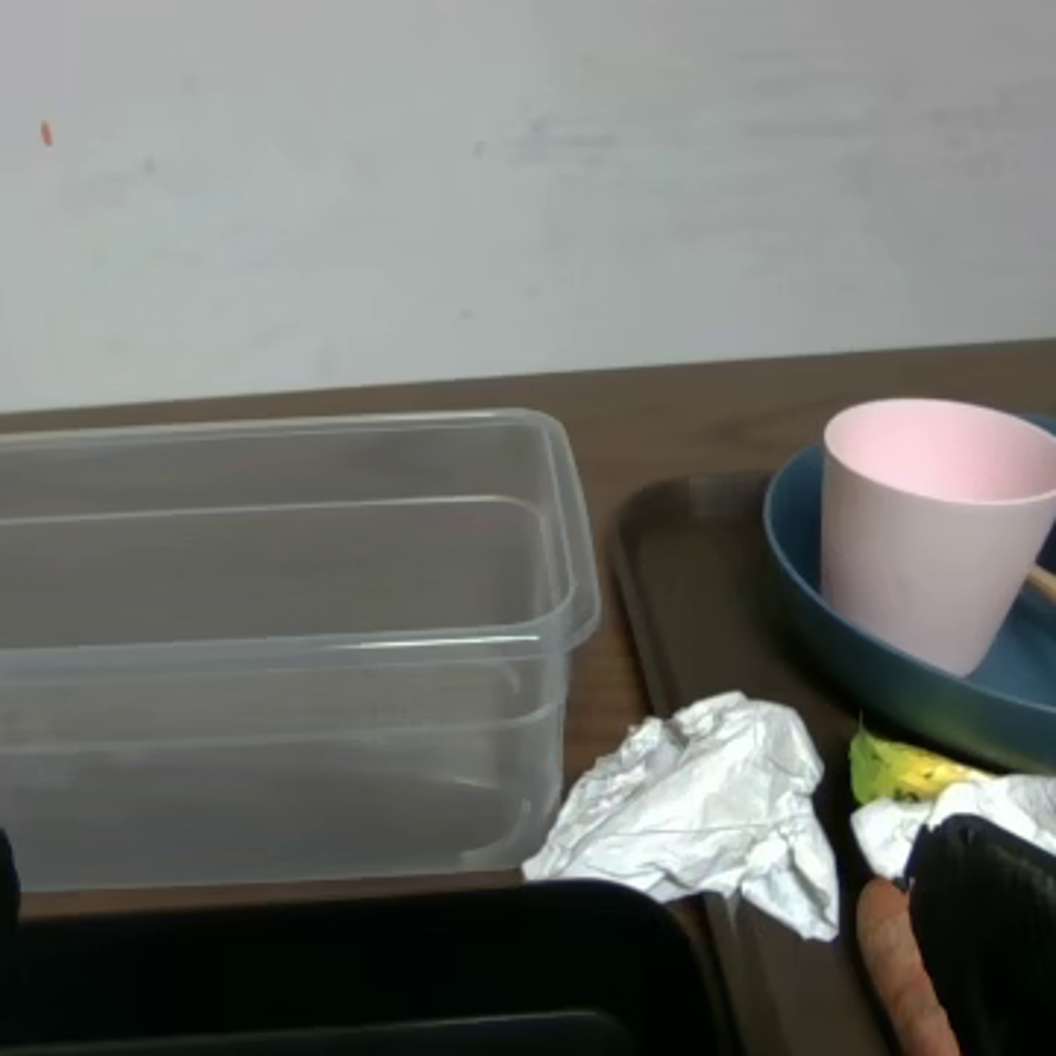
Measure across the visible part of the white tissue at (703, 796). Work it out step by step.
Real size ≈ 5.9 cm
Opposite edges: (682, 896), (725, 695)
Apparent size = √((725 - 682)² + (896 - 695)²) = 206 px
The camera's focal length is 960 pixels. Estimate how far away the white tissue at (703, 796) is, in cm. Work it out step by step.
Distance from the camera = focal length · real size / apparent size = 960 · 5.9 / 206 = 27.5 cm
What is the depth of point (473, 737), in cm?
25.5
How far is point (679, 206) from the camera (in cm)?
55.8
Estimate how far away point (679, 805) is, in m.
0.257
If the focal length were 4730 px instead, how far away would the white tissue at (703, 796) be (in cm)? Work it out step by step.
Distance from the camera = focal length · real size / apparent size = 4730 · 5.9 / 206 = 135.5 cm
